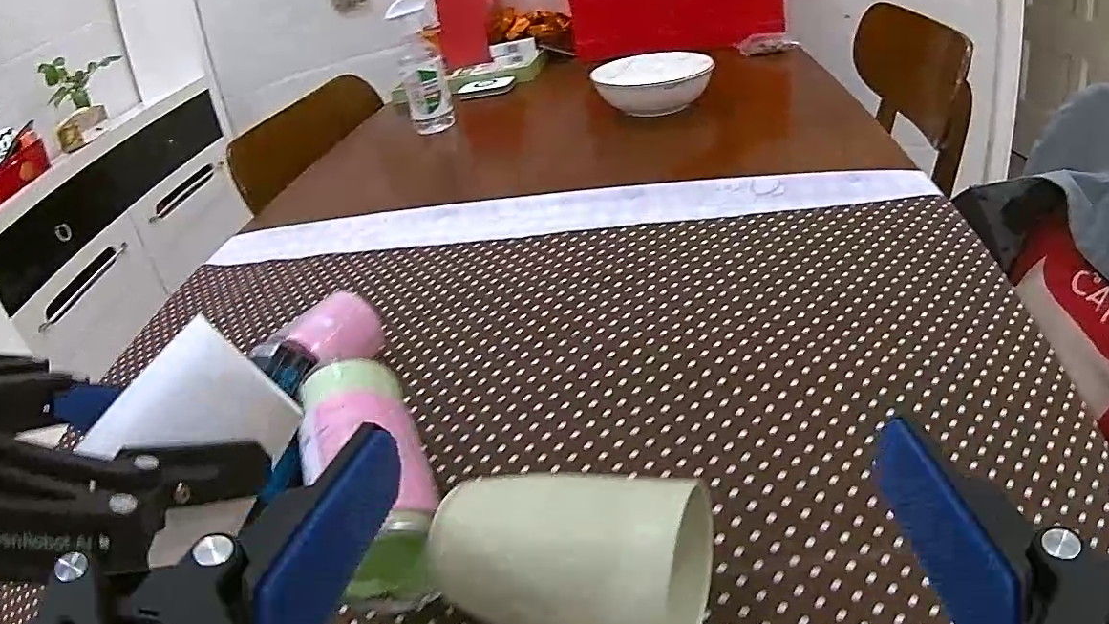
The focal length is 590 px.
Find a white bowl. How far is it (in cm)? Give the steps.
Position in the image: (659, 83)
Edges: (599, 92), (709, 76)
Span in the image = √((709 − 599)² + (92 − 76)²) = 111 px
True span ≈ 14.8 cm
Depth = focal length × true span ÷ span in the image = 590 × 14.8 ÷ 111 = 78.7 cm
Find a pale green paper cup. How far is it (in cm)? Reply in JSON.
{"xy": [595, 567], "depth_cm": 18.4}
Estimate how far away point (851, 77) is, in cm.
129.8
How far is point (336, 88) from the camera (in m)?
1.039
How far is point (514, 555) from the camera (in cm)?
19.6
